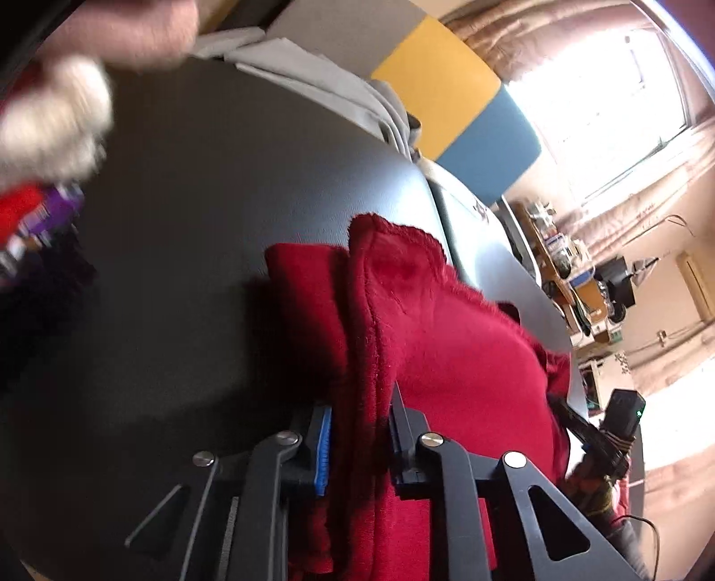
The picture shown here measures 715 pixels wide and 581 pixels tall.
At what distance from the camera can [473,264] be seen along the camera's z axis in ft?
1.251

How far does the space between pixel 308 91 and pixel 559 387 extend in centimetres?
74.4

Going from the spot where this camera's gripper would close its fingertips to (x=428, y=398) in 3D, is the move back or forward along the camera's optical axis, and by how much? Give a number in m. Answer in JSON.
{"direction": "forward", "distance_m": 0.037}

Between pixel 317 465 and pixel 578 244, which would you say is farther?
pixel 578 244

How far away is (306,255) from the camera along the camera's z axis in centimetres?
14.4

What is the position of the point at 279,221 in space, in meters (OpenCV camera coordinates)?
(-0.057, -0.068, 0.193)

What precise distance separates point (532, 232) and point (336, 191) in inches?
56.94

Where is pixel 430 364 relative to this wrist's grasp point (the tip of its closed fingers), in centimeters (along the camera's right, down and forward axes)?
(5.0, -0.1, 4.7)

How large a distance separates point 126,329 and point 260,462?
4.00 inches

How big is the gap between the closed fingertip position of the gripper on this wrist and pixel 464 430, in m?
0.097

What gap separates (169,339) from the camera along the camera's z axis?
0.117 metres

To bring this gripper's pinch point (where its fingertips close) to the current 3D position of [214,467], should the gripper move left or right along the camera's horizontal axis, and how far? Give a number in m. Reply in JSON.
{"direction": "left", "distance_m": 0.041}

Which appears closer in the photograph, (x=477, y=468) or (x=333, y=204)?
(x=477, y=468)

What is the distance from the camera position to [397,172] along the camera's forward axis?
14.43 inches

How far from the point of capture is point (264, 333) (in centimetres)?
15.3

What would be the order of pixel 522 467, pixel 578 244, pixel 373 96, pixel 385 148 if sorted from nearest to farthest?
1. pixel 522 467
2. pixel 385 148
3. pixel 373 96
4. pixel 578 244

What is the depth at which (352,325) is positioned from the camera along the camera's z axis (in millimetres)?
124

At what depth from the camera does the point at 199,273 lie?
0.141 meters

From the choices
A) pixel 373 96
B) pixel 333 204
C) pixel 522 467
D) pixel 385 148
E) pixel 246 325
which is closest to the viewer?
pixel 522 467

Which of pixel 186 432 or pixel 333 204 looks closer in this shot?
pixel 186 432

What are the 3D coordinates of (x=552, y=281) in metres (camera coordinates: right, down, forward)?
(1.069, -0.174, 1.217)

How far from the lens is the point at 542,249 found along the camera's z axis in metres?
1.185

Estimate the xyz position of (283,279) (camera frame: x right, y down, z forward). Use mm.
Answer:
(-37, -17, 135)

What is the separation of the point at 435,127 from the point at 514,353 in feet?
2.945

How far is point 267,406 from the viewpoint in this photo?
13.7 centimetres

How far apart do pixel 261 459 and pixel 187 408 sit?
0.229ft

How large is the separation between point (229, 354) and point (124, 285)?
73 millimetres
